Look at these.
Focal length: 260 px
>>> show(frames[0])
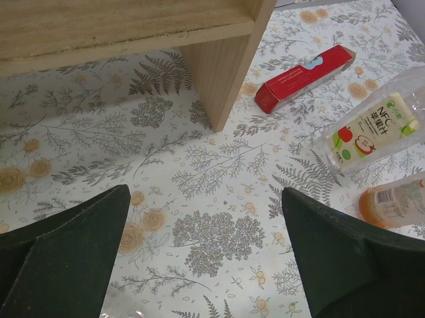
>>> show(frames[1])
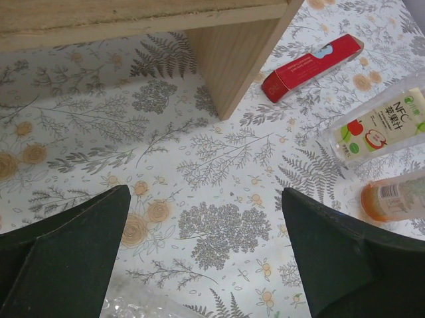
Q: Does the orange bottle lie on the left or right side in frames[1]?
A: right
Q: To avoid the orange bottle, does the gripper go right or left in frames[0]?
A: left
